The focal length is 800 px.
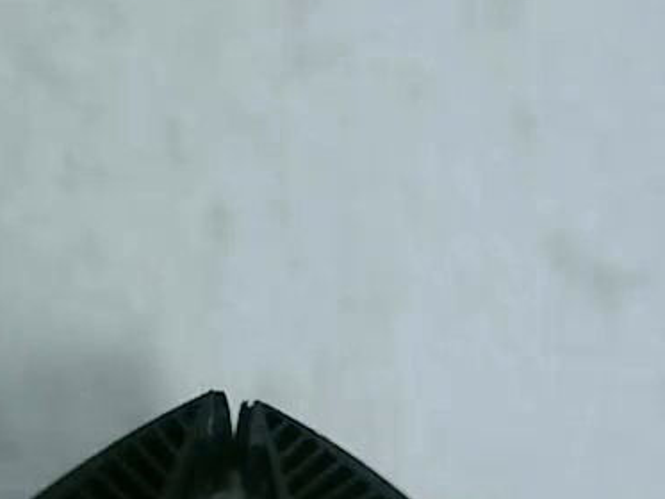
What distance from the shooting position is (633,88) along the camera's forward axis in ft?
0.64

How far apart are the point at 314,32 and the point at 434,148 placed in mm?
35

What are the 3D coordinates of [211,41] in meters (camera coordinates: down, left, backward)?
(-0.042, 0.024, -0.162)

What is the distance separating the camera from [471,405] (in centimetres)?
17.5

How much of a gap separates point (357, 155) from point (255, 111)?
2.3cm

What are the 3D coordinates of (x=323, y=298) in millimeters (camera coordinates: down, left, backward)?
(10, 2, -165)

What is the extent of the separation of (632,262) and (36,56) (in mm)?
138

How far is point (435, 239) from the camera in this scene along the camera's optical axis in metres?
0.17

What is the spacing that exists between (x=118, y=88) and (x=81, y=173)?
1.8 centimetres

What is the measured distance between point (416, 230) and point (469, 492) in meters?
0.06

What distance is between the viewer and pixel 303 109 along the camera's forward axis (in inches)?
6.55

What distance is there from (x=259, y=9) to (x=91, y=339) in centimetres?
7.5

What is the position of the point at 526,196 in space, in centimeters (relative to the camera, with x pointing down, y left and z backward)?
(-1.2, -4.3, -18.3)

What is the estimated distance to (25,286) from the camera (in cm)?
14.7

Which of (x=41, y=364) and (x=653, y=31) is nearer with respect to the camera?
(x=41, y=364)

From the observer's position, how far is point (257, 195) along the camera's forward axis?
161mm

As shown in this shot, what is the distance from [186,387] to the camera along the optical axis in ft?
0.50

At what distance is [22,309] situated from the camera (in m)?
0.15

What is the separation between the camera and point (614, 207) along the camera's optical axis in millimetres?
191
